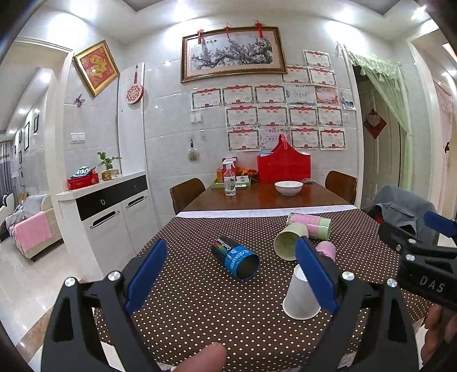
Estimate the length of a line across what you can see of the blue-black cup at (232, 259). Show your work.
True size ≈ 6.4 cm
Endpoints: (226, 270), (242, 245)
Apparent size = √((242 - 226)² + (270 - 245)²) = 30 px
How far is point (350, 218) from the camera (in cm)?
56.8
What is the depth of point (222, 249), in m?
0.384
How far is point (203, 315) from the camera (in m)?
0.256
